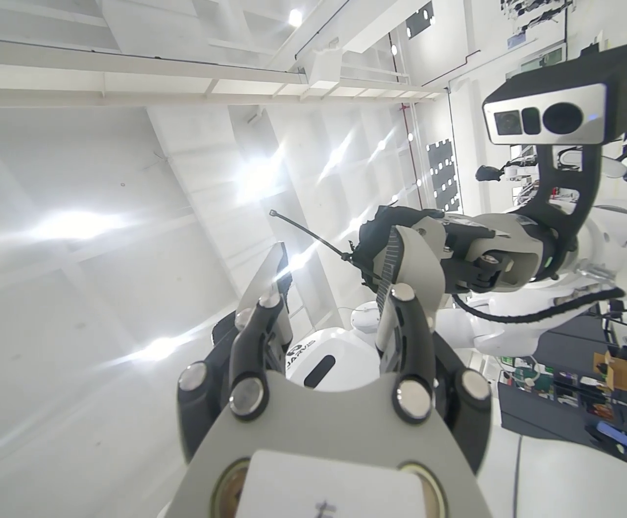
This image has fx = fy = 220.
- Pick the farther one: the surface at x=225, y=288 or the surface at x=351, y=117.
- the surface at x=351, y=117
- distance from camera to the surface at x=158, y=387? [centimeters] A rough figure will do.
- ~247 centimeters
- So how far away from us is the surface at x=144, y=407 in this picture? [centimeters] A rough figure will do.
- ~237 centimeters
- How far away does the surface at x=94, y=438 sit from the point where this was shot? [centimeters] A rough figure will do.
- ~205 centimeters
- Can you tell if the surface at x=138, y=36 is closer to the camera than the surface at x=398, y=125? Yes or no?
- yes
